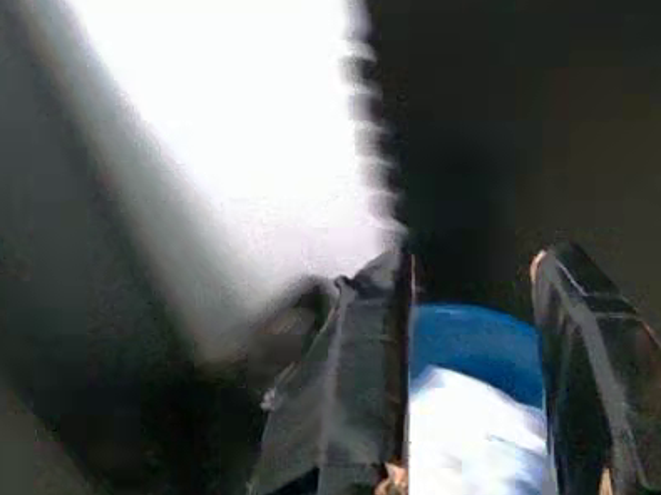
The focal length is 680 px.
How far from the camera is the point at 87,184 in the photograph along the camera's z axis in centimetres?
87.8

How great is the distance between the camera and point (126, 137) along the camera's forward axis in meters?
0.863

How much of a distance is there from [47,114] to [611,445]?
2.824 feet

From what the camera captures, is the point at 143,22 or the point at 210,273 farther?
the point at 210,273

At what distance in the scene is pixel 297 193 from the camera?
2.911 ft

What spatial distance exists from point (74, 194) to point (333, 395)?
2.804 ft

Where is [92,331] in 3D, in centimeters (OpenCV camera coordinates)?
(-28.2, 9.9, 86.4)

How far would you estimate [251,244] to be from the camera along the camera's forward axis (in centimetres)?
94.4

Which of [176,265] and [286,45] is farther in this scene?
[176,265]

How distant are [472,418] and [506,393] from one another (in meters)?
0.047

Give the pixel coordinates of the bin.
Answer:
(479,338)

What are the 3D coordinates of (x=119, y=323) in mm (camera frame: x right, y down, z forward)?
(-264, 94, 908)

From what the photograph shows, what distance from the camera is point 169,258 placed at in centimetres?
96.3

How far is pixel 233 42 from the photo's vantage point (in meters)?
0.771

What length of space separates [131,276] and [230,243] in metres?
0.135

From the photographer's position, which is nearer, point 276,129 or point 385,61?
point 385,61

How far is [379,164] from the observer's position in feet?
2.357

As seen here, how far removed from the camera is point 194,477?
97.3 cm
